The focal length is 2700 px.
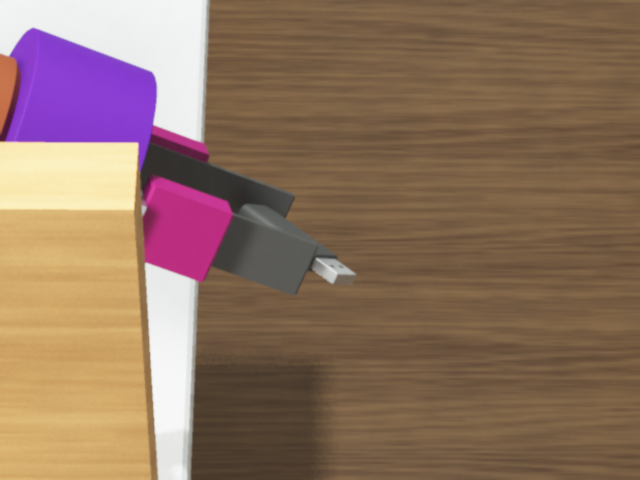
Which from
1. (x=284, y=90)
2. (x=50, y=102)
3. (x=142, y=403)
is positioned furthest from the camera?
(x=284, y=90)

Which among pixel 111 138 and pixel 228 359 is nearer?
pixel 111 138

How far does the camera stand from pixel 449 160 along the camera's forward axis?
7.591 feet

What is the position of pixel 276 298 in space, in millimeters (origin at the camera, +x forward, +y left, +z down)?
(2203, 36, 48)

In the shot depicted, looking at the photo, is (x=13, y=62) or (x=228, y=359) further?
(x=228, y=359)

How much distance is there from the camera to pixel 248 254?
98.1 centimetres

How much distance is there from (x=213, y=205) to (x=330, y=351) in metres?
1.206

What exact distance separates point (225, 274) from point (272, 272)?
1.237 meters

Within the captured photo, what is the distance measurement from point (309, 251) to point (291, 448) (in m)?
1.122

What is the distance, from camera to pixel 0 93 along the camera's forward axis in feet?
3.123

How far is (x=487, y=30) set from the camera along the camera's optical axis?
2.428m

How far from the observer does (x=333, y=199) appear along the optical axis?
2.281 metres

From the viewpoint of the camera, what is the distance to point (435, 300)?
7.226ft

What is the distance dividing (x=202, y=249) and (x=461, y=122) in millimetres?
1394

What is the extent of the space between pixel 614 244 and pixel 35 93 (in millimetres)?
1350

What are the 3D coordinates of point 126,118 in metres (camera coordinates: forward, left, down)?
(0.954, 0.068, -0.043)

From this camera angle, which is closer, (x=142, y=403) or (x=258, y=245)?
(x=142, y=403)

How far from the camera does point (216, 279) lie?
221.7 centimetres

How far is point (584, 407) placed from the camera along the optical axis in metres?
2.125

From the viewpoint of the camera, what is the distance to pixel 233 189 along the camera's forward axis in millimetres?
1028

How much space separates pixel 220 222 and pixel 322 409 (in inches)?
46.00

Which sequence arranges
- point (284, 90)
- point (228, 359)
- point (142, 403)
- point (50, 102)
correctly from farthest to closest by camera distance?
point (284, 90)
point (228, 359)
point (50, 102)
point (142, 403)

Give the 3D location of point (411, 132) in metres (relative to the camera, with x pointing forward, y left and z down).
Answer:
(2.337, -0.079, -0.093)
